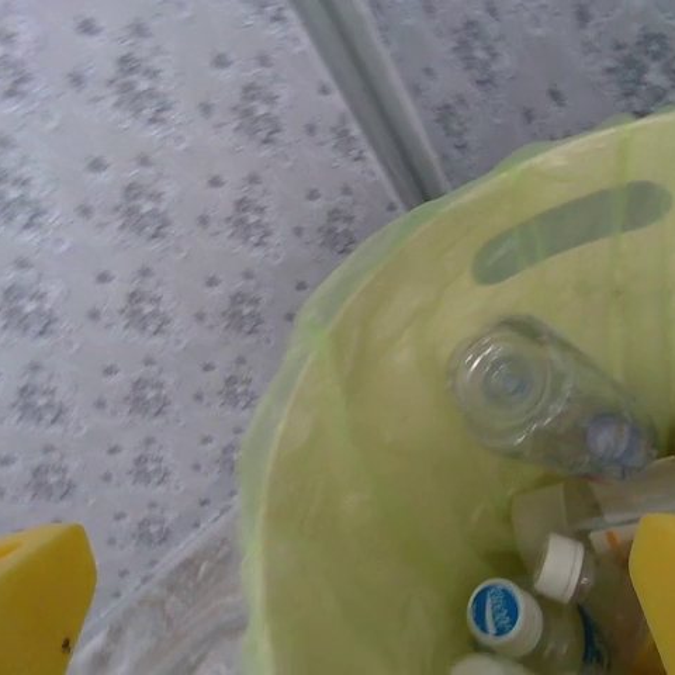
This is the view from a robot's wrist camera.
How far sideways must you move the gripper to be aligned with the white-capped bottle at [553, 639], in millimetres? 96 right
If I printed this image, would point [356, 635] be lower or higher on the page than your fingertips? lower
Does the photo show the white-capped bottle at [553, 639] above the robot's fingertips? no
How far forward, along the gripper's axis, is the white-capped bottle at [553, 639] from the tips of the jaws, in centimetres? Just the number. 10.8
